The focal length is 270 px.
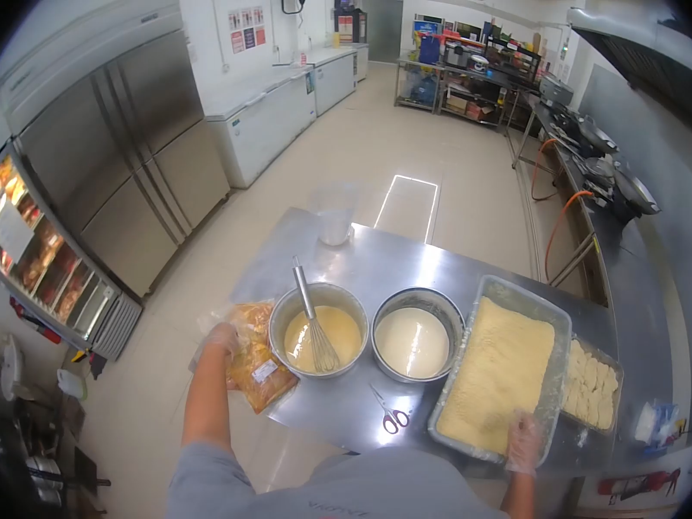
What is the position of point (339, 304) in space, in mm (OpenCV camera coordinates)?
(-17, 114, 670)

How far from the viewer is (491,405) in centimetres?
54.4

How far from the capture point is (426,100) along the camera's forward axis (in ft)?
12.087

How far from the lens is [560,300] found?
2.490 ft

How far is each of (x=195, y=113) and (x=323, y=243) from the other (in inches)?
60.97

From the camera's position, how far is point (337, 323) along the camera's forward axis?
729mm

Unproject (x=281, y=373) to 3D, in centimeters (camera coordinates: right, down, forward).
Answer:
(-16.7, 29.3, 62.7)

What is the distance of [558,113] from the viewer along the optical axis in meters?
2.092

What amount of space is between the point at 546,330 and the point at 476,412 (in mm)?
340

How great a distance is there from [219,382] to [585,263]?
2.981 meters

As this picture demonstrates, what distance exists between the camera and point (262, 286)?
82.1 cm

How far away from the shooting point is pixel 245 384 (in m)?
0.583

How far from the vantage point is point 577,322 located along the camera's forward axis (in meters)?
0.741

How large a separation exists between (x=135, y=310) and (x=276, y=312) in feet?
6.195

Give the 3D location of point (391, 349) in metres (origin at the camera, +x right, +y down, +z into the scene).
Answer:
(0.122, 0.244, 0.683)

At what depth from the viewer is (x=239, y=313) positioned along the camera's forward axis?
708mm
